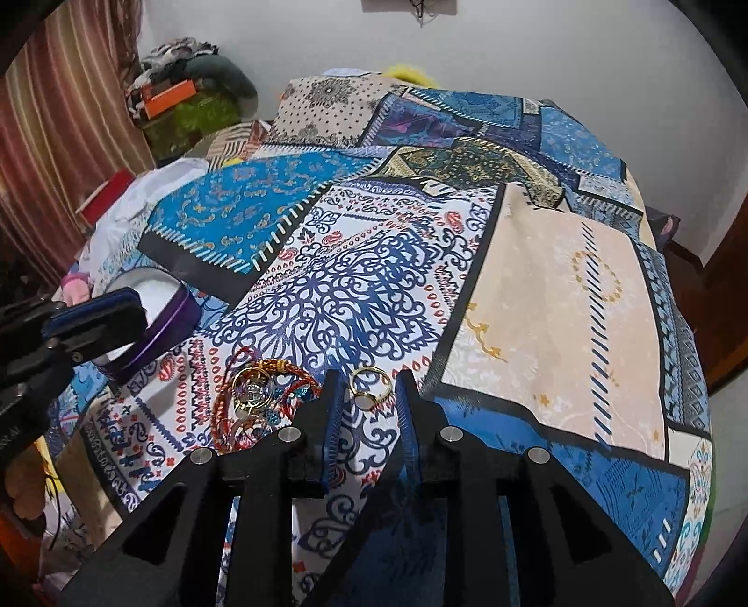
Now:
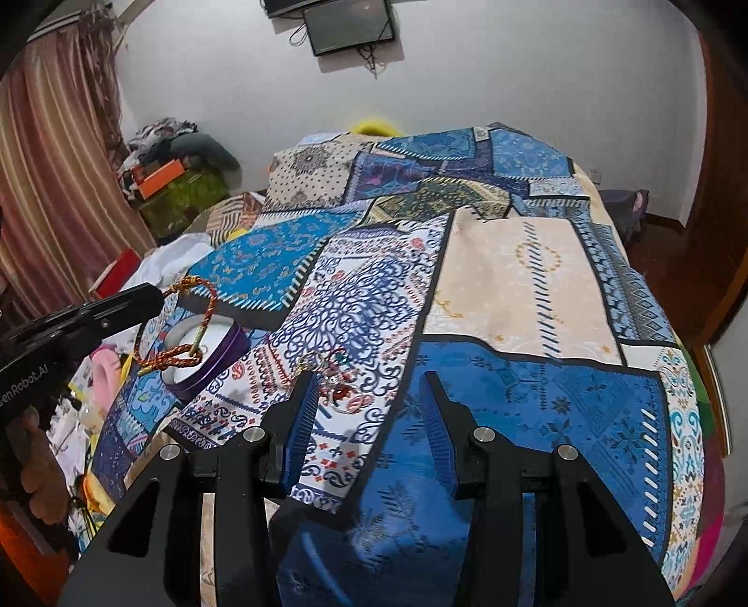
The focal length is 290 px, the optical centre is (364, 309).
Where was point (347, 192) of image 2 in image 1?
[365, 134]
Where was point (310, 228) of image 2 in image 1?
[312, 167]
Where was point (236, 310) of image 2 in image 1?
[196, 263]
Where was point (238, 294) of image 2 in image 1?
[204, 242]
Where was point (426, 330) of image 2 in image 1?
[447, 377]
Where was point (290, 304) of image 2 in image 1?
[262, 267]
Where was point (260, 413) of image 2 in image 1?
[182, 452]
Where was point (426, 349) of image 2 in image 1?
hidden
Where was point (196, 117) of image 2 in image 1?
[219, 40]
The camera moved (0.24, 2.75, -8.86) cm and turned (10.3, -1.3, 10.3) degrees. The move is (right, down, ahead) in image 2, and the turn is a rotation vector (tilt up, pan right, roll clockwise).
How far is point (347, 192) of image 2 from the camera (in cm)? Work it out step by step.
Same point in image 1: (365, 134)
Lens distortion: too large to triangulate
Depth: about 61.2 cm
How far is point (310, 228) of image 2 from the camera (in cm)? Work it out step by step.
Same point in image 1: (312, 167)
Lens distortion: too large to triangulate
Depth: about 46.3 cm
